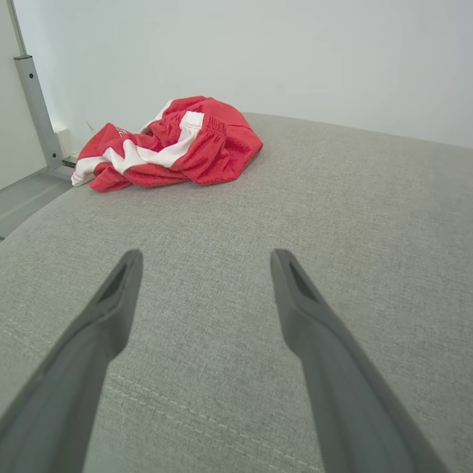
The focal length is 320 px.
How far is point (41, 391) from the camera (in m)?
0.06
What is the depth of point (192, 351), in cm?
20.5
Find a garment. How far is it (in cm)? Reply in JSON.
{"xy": [177, 144], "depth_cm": 30.6}
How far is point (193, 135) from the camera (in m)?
0.30
